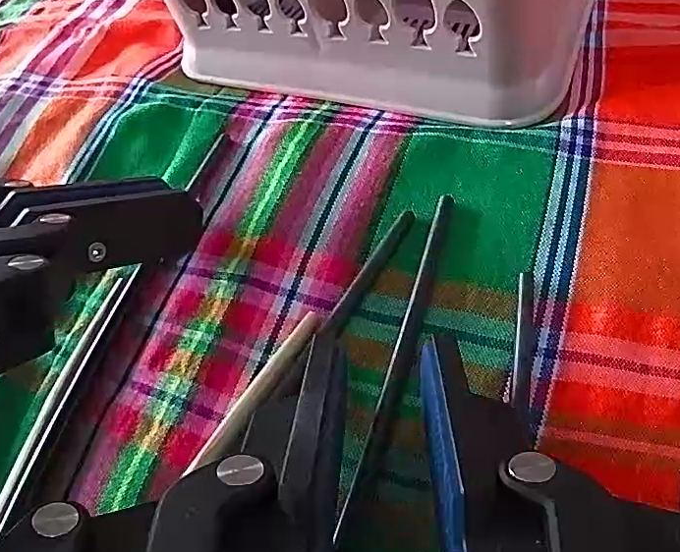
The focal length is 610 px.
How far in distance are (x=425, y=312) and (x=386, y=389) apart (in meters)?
0.022

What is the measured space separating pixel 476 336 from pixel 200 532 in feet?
0.283

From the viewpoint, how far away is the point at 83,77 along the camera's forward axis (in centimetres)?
23.4

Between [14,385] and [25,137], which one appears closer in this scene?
[14,385]

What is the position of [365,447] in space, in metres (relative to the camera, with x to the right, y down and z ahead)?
(0.005, 0.038, 0.129)

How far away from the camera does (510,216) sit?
15.1 cm

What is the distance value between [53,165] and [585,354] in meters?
0.190

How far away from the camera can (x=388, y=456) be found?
12.7cm

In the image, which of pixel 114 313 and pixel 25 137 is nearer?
pixel 114 313

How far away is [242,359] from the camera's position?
14.8 cm

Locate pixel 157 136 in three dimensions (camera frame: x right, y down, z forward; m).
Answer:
(-0.064, -0.047, 0.200)

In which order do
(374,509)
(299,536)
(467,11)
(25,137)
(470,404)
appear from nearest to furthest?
(299,536) < (470,404) < (374,509) < (467,11) < (25,137)

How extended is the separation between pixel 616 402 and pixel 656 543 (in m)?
0.059

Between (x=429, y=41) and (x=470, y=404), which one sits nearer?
(x=470, y=404)

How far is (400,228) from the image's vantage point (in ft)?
0.510

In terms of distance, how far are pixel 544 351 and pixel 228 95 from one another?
0.459ft

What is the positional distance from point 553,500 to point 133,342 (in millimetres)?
122

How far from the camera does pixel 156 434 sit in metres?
0.142

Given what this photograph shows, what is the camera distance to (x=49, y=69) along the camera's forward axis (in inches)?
9.67

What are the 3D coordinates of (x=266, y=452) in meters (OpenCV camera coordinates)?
(-0.011, 0.026, 0.087)

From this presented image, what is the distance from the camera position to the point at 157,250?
6.17 inches

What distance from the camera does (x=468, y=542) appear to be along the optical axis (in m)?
0.069

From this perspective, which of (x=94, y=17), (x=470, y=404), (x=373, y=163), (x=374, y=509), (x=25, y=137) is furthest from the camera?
(x=94, y=17)
